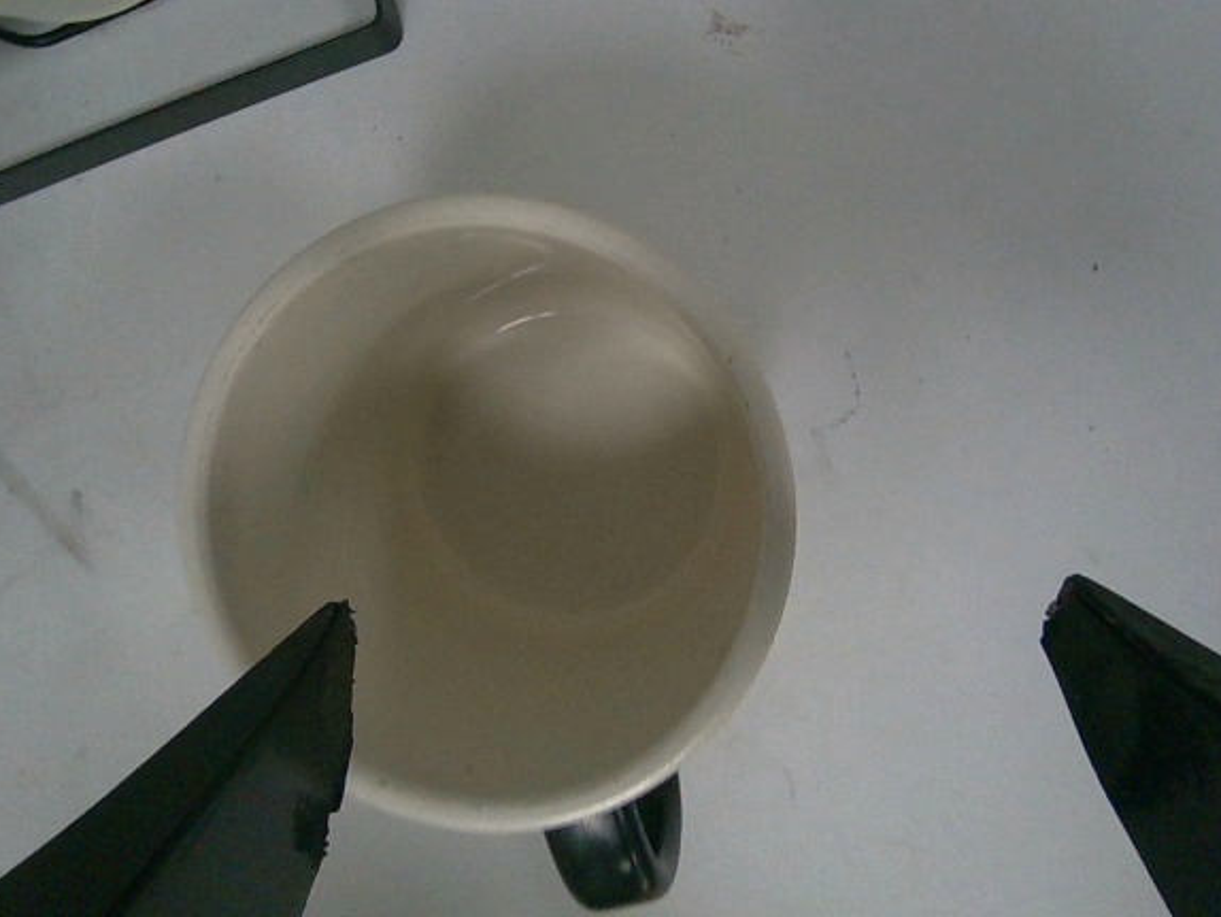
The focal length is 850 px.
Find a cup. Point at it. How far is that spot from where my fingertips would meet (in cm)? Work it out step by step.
Where the fingertips would meet: at (662, 607), depth: about 10.0 cm
Cup: at (479, 422), depth: about 21.3 cm
Ahead = object depth - fingertip depth = 21.3 - 10.0 = 11.3 cm
Right of the fingertips: about -3.7 cm
Down from the fingertips: about -2.1 cm
Distance = sqrt(ahead^2 + right^2 + down^2) = sqrt(11.3^2 + (-3.7)^2 + (-2.1)^2) = 12.1 cm
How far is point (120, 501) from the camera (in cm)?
22.6
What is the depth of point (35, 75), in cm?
22.3
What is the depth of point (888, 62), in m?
0.201
